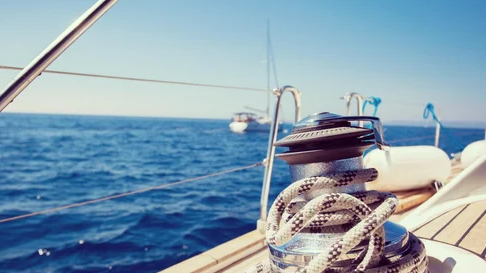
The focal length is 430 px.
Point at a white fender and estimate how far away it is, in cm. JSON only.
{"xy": [407, 167], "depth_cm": 210.4}
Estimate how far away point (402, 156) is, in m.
2.098
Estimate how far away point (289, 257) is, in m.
0.862
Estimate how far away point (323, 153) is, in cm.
85.0
